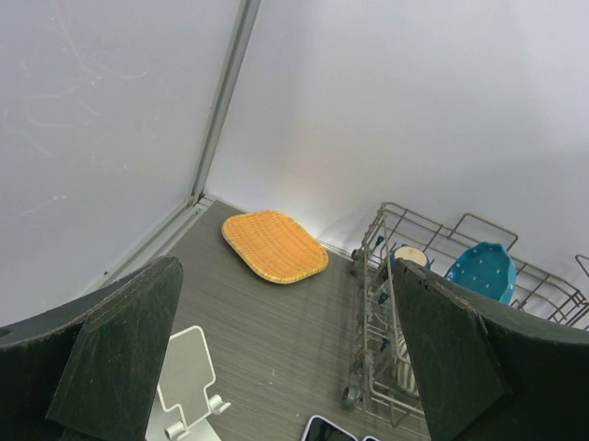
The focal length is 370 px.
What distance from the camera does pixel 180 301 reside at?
1.865ft

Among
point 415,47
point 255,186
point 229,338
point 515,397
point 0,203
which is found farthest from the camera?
point 255,186

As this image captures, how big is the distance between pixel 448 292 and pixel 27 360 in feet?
0.32

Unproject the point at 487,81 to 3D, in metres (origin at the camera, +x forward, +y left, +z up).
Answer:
(0.667, -0.354, 0.255)

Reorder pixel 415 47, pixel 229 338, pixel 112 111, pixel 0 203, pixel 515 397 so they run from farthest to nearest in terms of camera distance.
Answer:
pixel 415 47 → pixel 229 338 → pixel 112 111 → pixel 0 203 → pixel 515 397

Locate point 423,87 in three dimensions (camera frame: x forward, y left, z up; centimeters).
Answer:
(69.4, -24.5, 25.4)

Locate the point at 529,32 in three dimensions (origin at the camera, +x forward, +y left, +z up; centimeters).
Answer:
(61.9, -40.1, 32.2)

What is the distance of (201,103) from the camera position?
69.2 cm

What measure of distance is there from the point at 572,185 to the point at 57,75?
0.86 meters

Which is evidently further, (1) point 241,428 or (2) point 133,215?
(2) point 133,215

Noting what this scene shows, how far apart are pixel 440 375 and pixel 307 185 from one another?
74.0 cm

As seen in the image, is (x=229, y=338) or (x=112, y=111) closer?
(x=112, y=111)

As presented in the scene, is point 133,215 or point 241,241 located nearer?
point 133,215

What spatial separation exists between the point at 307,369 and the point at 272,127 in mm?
493

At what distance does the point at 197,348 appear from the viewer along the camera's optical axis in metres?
0.39

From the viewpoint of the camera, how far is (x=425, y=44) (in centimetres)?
66.0

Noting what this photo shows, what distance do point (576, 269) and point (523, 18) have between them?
54.2cm

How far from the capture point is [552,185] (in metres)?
0.73

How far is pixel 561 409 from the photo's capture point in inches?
2.40

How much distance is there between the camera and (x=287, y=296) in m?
0.66

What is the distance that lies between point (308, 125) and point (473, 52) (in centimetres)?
33.1

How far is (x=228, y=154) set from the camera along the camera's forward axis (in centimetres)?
83.6

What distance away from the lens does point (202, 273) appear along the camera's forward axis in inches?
24.98
